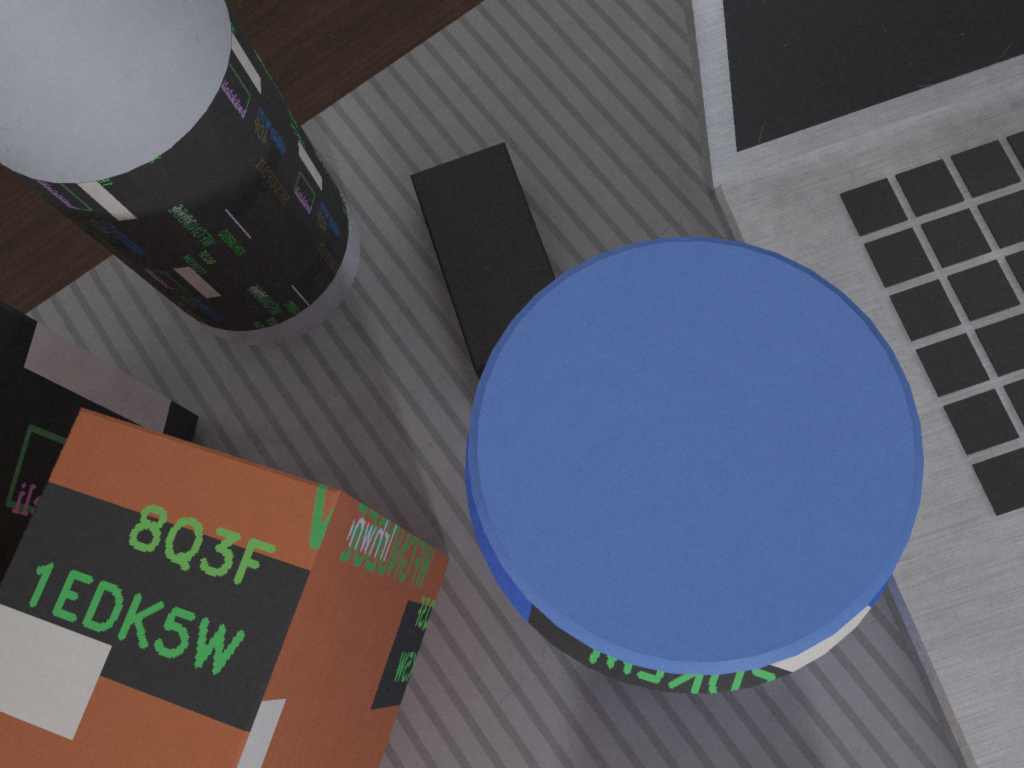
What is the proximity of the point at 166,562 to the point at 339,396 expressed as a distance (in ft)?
0.460

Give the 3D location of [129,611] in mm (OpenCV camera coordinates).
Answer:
(-73, 43, 177)

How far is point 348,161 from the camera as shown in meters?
0.342

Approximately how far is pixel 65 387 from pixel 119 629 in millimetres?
93

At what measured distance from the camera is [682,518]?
158 mm

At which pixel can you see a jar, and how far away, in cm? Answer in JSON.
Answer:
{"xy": [693, 464], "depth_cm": 16.1}

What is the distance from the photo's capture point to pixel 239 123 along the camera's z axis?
230mm

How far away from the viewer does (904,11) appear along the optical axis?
28.2cm

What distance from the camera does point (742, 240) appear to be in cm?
30.3

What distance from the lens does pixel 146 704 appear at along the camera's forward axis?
17.1cm

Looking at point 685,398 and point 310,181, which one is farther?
point 310,181

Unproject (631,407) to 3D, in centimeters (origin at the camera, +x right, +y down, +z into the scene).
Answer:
(2.1, 0.4, 16.5)

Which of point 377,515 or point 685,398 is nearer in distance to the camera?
point 685,398

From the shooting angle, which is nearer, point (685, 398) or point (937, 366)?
point (685, 398)

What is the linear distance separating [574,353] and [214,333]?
0.194 m

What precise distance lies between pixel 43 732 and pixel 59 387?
99 millimetres

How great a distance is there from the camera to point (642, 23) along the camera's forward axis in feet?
1.131

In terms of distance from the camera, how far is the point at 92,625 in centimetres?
17.7
